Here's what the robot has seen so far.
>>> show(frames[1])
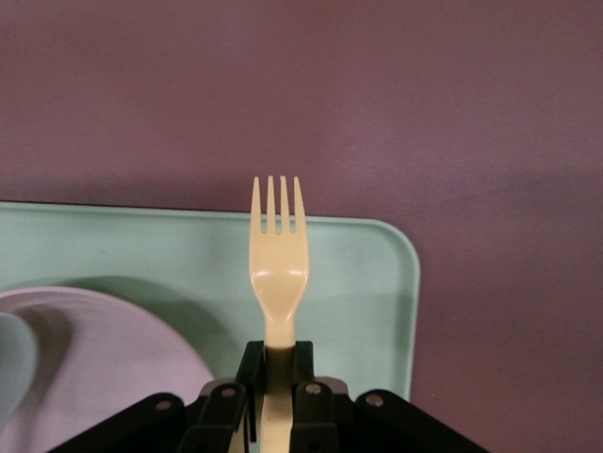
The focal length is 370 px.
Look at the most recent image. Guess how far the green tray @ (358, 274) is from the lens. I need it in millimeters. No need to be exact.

237 mm

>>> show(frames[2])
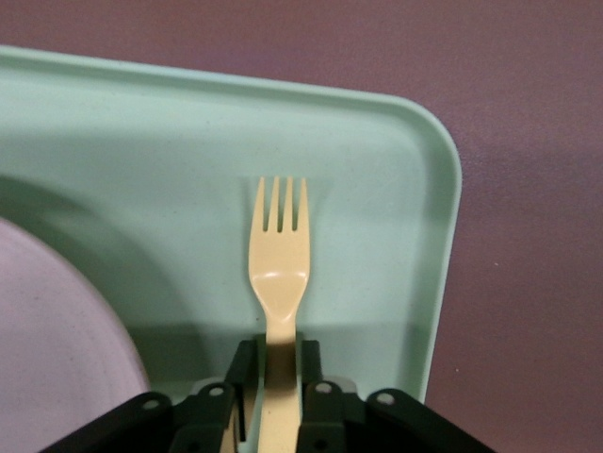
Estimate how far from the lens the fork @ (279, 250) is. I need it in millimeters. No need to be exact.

150 mm

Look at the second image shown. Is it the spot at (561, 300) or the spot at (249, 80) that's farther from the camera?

the spot at (561, 300)

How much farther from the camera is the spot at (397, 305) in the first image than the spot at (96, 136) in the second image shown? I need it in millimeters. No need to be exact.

98 mm

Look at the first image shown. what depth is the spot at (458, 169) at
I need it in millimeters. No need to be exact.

237 mm

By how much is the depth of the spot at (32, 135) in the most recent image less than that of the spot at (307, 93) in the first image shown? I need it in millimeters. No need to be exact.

88 mm

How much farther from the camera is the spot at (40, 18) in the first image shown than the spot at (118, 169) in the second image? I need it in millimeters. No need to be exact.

70 mm

